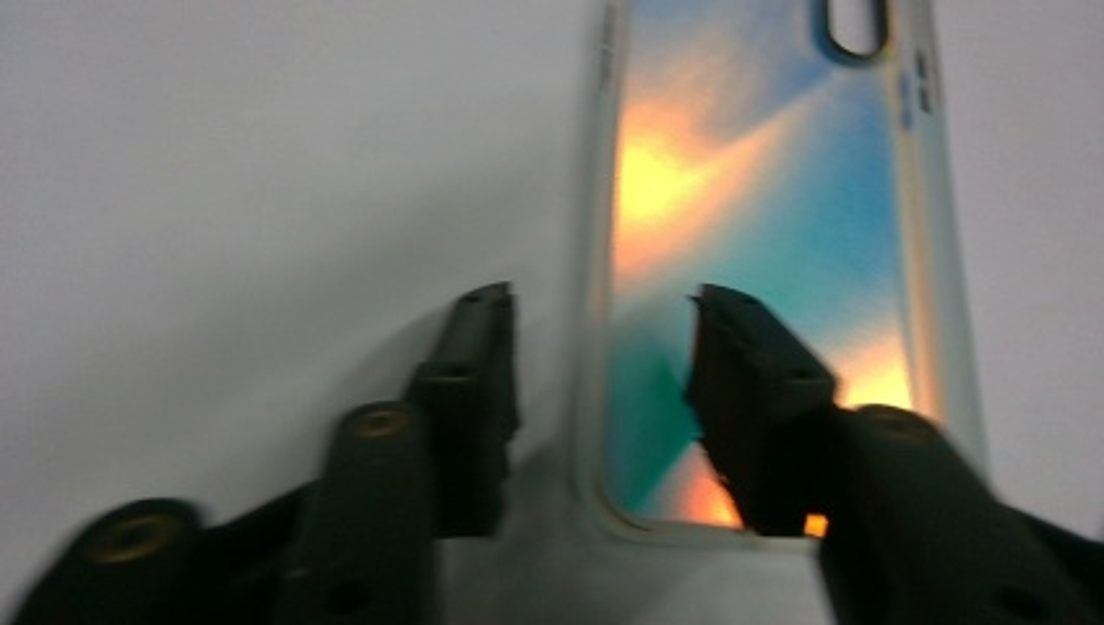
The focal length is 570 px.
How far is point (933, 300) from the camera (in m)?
0.12
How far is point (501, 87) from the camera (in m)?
0.13
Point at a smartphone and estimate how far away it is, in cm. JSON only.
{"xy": [772, 188], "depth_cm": 12.7}
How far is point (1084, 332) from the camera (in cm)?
12.1
